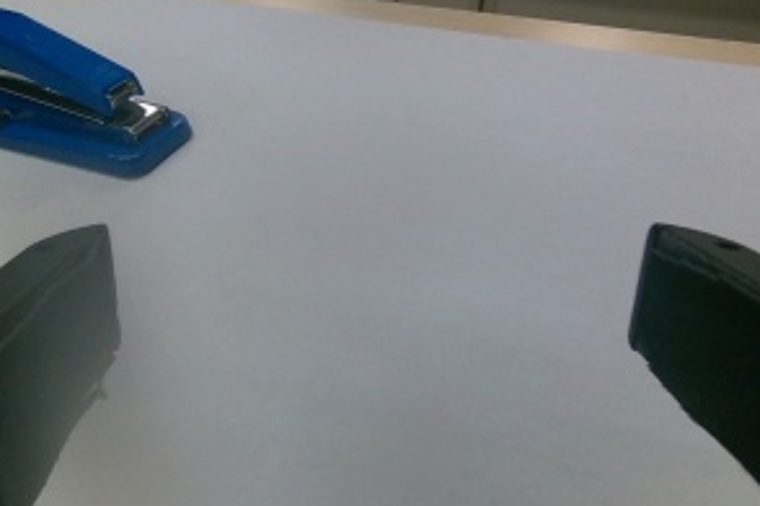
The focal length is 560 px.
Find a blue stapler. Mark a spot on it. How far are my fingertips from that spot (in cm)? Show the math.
Where the fingertips would meet: at (366, 240), depth ≈ 11.2 cm
Blue stapler: at (50, 104), depth ≈ 27.4 cm
Forward = object depth - fingertip depth = 27.4 - 11.2 = 16.2 cm
Right of the fingertips ≈ -14.2 cm
Down from the fingertips ≈ -5.7 cm
Total distance = √(forward² + right² + down²) = √(16.2² + (-14.2)² + (-5.7)²) = 22.3 cm
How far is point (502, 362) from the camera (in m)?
0.177
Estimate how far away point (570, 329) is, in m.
0.187
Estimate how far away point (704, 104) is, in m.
0.299
